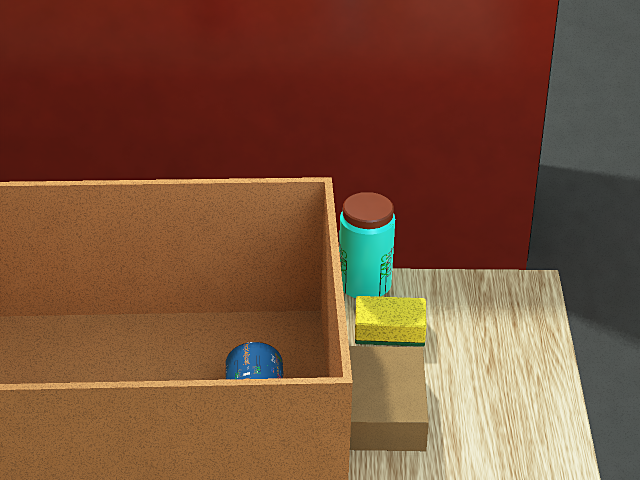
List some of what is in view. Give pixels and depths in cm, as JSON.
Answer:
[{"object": "jar", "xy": [366, 244], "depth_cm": 224.7}, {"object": "sponge", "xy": [390, 321], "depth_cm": 221.9}]

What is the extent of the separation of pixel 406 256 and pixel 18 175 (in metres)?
0.645

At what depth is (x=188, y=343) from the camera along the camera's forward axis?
2226 millimetres

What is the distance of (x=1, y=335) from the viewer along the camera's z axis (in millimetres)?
2232

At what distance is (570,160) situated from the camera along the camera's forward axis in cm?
374.4

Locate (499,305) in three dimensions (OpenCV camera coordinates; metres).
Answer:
(0.250, 0.091, 2.309)

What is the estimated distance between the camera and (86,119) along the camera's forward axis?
257.8 centimetres

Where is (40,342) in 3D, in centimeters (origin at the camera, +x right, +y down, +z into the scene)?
(-37.4, 13.7, 222.2)

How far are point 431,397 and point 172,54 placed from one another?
27.74 inches

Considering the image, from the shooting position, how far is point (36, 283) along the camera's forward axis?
7.325 feet

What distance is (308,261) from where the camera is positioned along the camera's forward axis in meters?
2.235

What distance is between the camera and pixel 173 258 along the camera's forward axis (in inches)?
87.38

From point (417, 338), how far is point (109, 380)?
16.28 inches

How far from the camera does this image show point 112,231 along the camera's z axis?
218.7cm

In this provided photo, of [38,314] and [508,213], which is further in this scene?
[508,213]

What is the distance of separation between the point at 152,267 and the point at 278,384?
44.2 cm

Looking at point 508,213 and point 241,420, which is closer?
point 241,420
